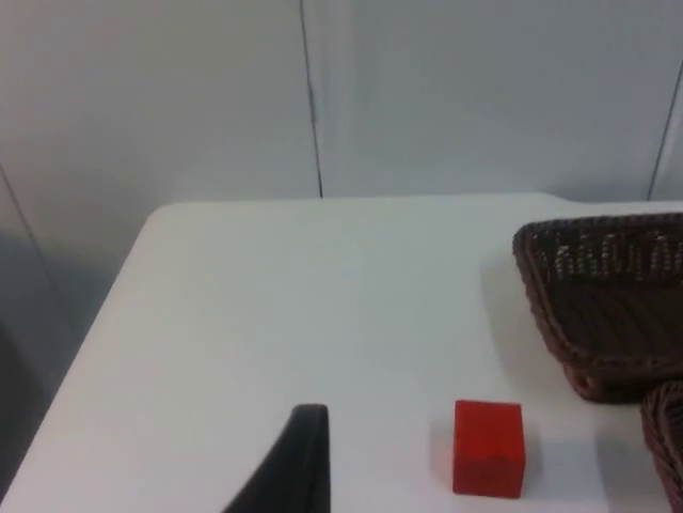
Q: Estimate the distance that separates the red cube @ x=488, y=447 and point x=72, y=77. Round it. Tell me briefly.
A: Around 59 cm.
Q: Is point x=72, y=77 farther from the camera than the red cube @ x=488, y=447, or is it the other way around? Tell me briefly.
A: My answer is point x=72, y=77.
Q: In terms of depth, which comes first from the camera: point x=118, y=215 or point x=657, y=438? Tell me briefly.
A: Looks like point x=657, y=438.
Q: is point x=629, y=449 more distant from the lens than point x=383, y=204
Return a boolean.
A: False
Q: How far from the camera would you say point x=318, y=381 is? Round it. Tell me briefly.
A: Point x=318, y=381 sits about 58 cm away.
